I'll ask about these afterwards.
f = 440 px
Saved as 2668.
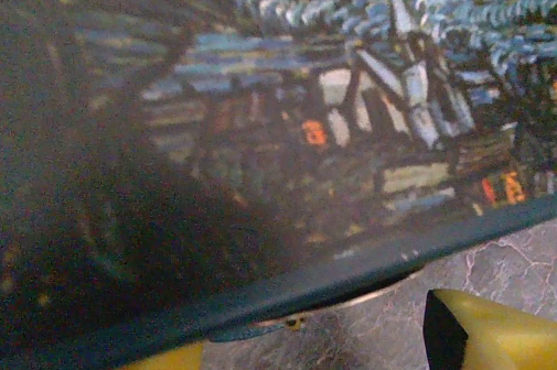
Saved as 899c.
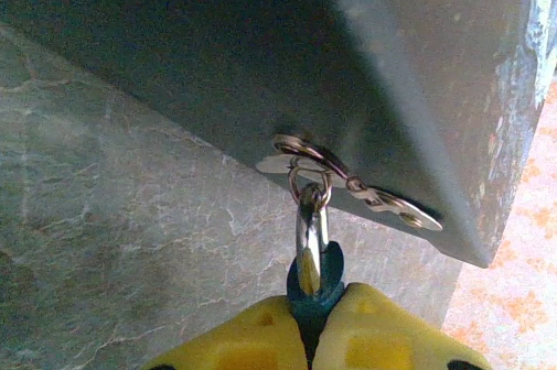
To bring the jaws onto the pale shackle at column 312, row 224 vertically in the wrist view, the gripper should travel 2.5cm up.
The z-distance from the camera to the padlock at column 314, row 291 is 8.1cm.
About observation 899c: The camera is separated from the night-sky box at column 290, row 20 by 4.3cm.
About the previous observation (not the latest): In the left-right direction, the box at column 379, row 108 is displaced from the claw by 0.7cm right.
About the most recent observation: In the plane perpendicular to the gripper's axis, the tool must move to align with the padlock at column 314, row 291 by 0.0cm right and 1.3cm up.
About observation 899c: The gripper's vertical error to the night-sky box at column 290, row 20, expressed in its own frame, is 6.5cm up.
